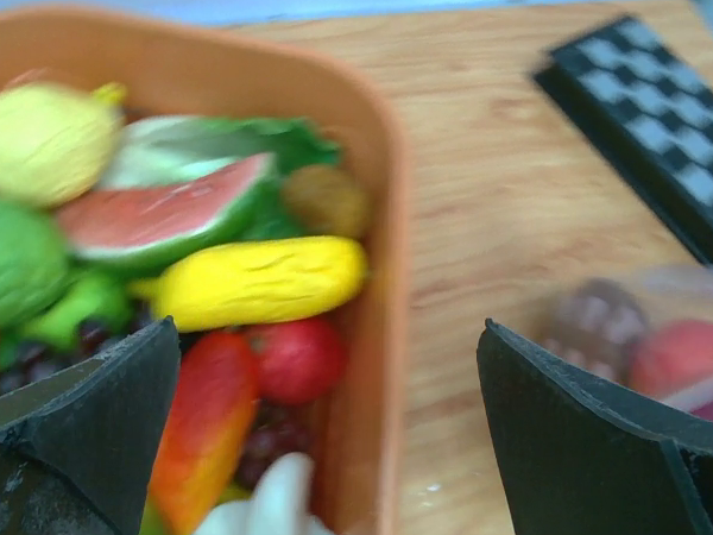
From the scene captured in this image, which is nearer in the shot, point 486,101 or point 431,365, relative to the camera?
point 431,365

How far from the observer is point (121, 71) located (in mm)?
335

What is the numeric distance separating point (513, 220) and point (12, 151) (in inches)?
16.61

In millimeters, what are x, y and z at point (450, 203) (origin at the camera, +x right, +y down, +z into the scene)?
(92, -62, 508)

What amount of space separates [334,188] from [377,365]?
11.3cm

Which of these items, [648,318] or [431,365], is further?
[431,365]

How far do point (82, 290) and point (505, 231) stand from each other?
37.6 centimetres

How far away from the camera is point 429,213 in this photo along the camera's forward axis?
1.636ft

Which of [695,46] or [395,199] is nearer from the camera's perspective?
[395,199]

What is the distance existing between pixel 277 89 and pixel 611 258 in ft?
1.22

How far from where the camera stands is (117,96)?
0.33 meters

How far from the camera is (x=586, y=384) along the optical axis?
99mm

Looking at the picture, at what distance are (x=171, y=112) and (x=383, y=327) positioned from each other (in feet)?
0.75

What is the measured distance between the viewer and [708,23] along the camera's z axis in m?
0.78

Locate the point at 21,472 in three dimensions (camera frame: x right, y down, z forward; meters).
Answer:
(-0.047, 0.029, 0.069)

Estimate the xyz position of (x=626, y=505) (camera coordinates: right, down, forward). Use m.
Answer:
(0.040, 0.035, 0.077)

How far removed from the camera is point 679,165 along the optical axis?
540 millimetres

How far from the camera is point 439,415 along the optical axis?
0.42 meters

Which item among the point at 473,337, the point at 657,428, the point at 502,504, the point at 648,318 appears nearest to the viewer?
the point at 657,428

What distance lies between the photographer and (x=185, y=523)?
0.886 feet

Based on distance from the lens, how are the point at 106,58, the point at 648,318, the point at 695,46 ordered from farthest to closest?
the point at 695,46 > the point at 648,318 > the point at 106,58

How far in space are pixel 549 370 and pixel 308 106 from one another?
0.28 m

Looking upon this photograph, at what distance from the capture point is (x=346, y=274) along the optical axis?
30.1 centimetres
